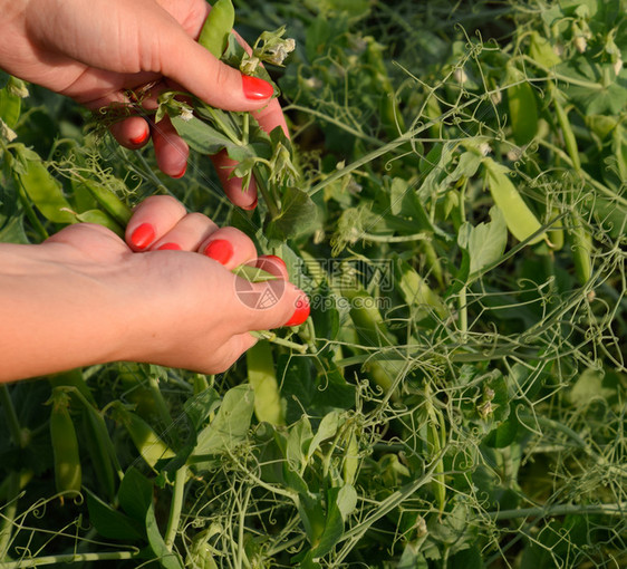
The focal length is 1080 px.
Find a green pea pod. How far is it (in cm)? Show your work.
Pixel: (65, 445)
Opposite edges: (57, 387), (70, 497)
Size in the image = √((70 − 57)² + (497 − 387)²) = 111 px
Physical size ≈ 6.5 cm
Depth = focal length × physical size / size in the image = 1080 × 6.5 / 111 = 63.2 cm
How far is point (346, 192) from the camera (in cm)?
73.9
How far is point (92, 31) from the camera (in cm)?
61.0
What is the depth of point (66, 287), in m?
0.510
